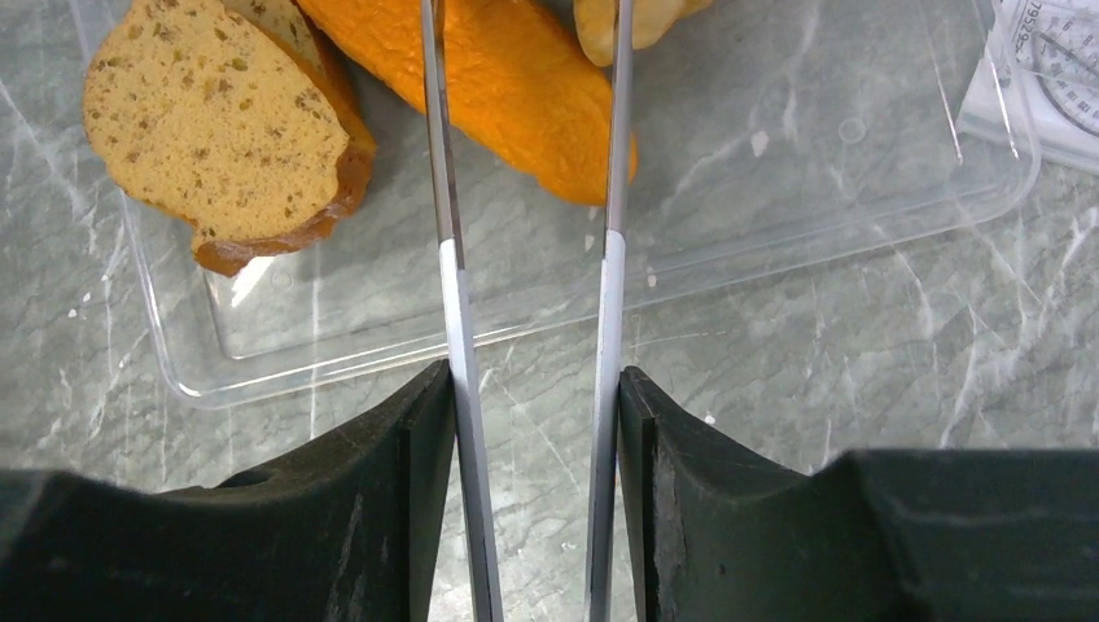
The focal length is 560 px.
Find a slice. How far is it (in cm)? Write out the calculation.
Position in the image: (231, 141)
Opposite edges: (149, 204), (294, 54)
Apparent size = √((294 − 149)² + (204 − 54)²) = 209 px
Actual size ≈ 8.1 cm
Depth = focal length × actual size ÷ apparent size = 560 × 8.1 ÷ 209 = 21.7 cm
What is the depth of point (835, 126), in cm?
24.3
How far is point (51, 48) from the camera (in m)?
0.271
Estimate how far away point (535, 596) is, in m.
0.255
